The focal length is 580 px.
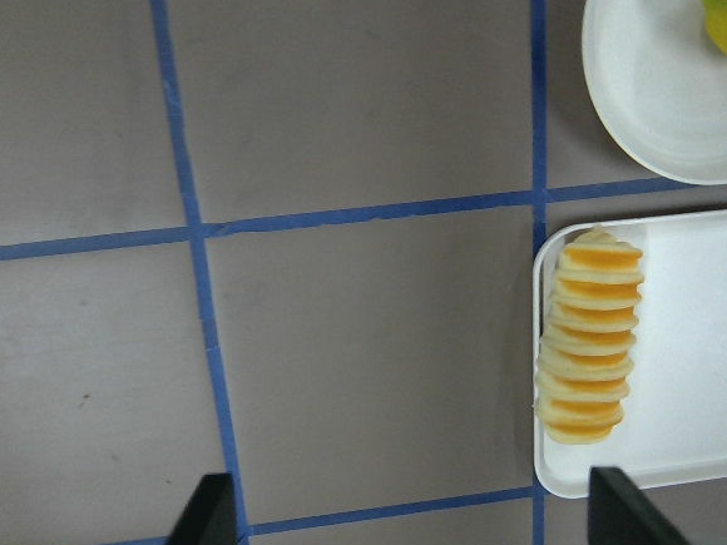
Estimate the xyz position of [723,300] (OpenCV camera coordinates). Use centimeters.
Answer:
(27.1, 2.1, 43.7)

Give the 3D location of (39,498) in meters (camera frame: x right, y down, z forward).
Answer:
(-0.241, 0.168, 0.432)

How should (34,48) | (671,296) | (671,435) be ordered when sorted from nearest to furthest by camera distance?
(34,48) < (671,296) < (671,435)

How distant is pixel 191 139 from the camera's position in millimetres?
375

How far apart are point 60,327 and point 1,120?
0.14m

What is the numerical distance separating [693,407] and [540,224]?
0.20 m

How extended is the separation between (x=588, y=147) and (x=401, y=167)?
130 millimetres

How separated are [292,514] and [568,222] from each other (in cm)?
30.3

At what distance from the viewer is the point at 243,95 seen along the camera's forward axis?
37.1cm

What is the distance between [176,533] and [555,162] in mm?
354

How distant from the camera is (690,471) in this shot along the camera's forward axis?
1.549ft

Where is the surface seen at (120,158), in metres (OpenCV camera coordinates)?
(-0.156, -0.073, 0.374)

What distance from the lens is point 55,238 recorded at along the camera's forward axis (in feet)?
1.26

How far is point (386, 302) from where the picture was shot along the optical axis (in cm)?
41.6

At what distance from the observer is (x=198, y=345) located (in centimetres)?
41.1

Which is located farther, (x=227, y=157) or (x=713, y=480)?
(x=713, y=480)

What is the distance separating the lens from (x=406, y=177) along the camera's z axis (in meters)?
0.39

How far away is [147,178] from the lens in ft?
1.24

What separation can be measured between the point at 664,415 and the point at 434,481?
0.621 ft

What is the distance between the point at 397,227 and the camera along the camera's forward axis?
0.40 meters

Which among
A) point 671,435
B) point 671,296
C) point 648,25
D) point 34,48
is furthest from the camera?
point 671,435

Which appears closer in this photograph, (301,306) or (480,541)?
(301,306)
